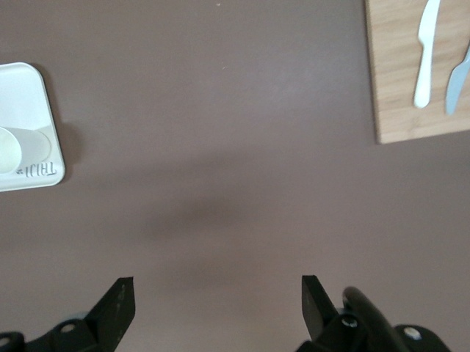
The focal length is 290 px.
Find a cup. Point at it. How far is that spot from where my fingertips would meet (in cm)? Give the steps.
Where the fingertips would meet: at (217, 280), depth ≈ 16.4 cm
Cup: at (9, 149), depth ≈ 46.4 cm
Forward = object depth − fingertip depth = 46.4 − 16.4 = 30.0 cm
Right of the fingertips ≈ -36.3 cm
Down from the fingertips ≈ -10.5 cm
Straight-line distance = √(forward² + right² + down²) = √(30.0² + (-36.3)² + (-10.5)²) = 48.2 cm
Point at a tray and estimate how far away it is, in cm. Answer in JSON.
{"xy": [30, 95], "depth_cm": 50.1}
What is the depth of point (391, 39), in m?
0.444
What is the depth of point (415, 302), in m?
0.546
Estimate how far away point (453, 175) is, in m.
0.492
